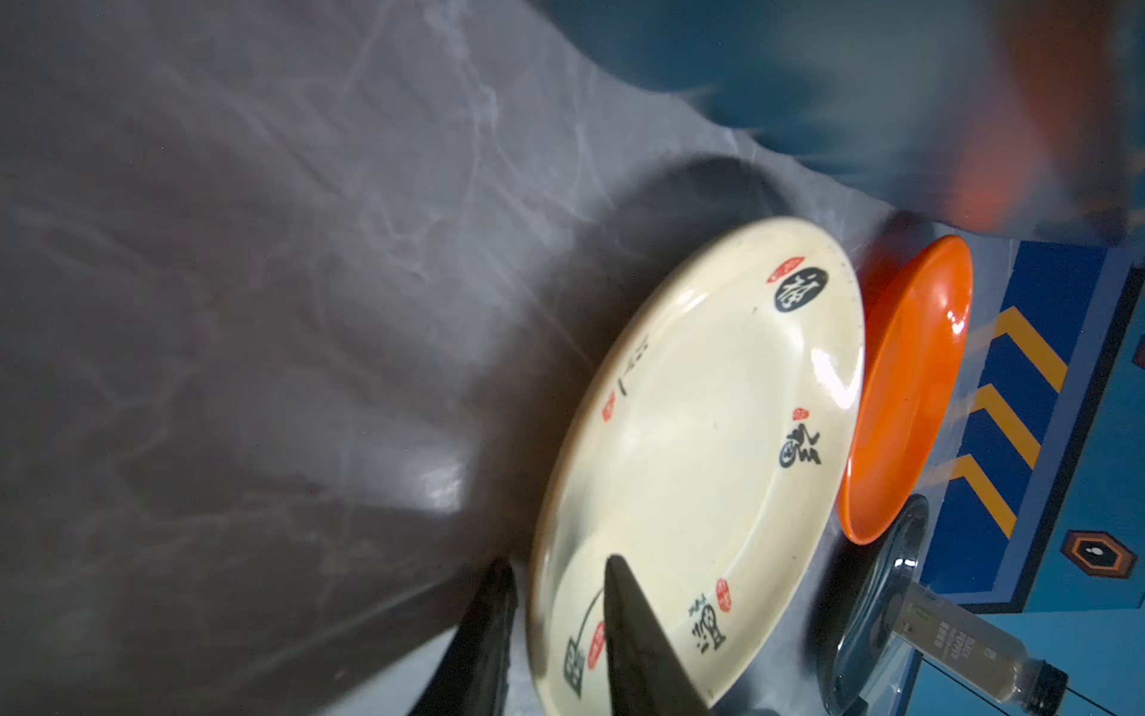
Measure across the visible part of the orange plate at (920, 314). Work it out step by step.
True size ≈ 14.9 cm
Opposite edges: (883, 531), (930, 246)
Size in pixels = √((930 - 883)² + (531 - 246)²) = 289 px
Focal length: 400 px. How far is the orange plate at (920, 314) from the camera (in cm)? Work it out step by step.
Distance = focal length × true size / size in pixels = 400 × 14.9 / 289 = 20.6 cm
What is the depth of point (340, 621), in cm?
7.7
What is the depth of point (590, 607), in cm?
10.8
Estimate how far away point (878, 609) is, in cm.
29.7
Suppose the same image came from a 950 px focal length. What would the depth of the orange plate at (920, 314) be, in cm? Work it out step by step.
Distance = focal length × true size / size in pixels = 950 × 14.9 / 289 = 49.0 cm
